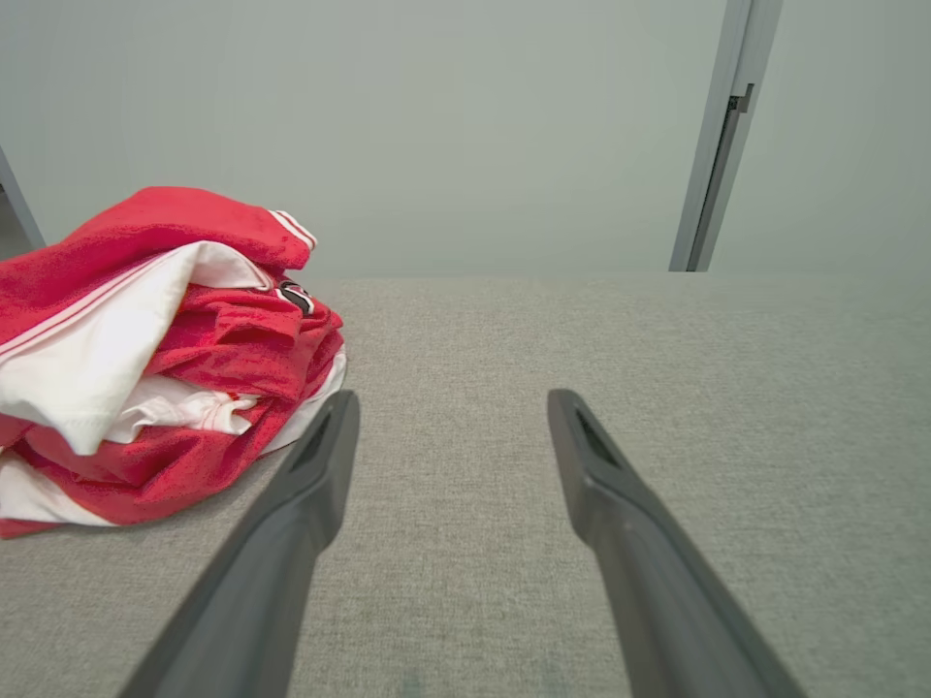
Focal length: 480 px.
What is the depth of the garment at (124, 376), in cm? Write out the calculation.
Real size ~ 13.5 cm
Opposite edges: (62, 242), (184, 506)
Size in the image = sqrt((184 - 62)**2 + (506 - 242)**2) = 291 px
Distance = focal length * real size / size in the image = 480 * 13.5 / 291 = 22.3 cm
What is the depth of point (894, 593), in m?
0.17
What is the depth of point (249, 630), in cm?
6.1
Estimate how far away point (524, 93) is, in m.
0.59
